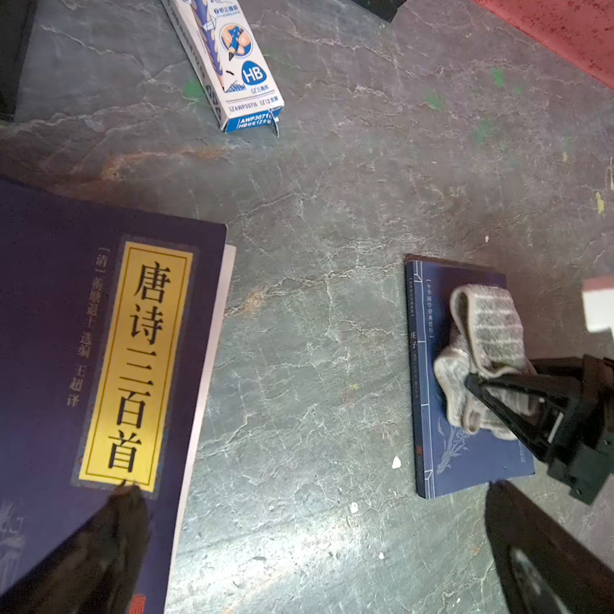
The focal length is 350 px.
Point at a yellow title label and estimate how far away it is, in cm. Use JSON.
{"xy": [124, 438], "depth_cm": 14.0}
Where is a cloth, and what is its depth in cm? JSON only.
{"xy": [486, 350], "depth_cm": 28.9}
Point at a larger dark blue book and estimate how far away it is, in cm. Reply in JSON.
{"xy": [25, 312], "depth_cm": 13.8}
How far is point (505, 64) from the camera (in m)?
0.44
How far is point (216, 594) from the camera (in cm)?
20.6
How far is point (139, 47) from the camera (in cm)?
22.6
